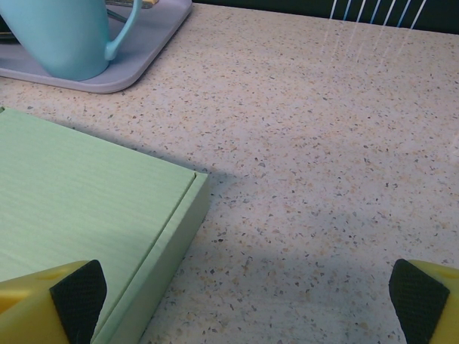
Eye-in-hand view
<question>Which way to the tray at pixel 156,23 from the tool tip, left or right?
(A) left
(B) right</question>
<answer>A</answer>
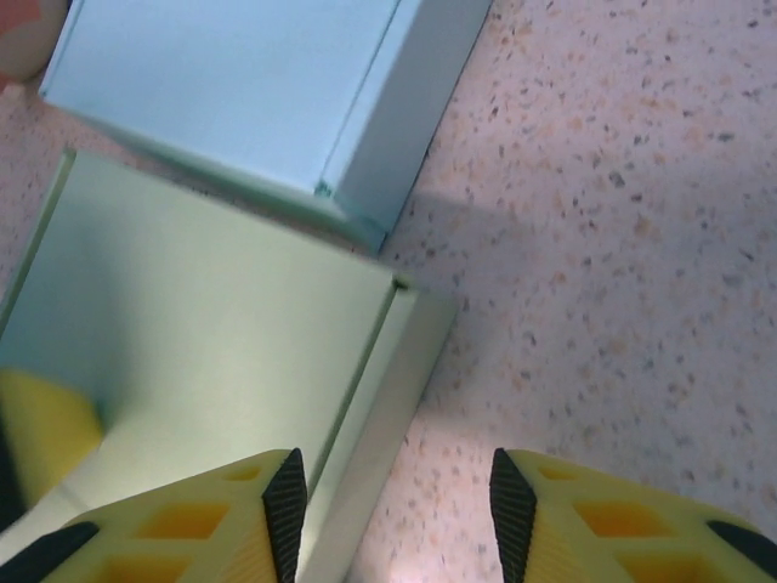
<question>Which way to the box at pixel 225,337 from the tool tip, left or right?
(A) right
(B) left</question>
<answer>B</answer>
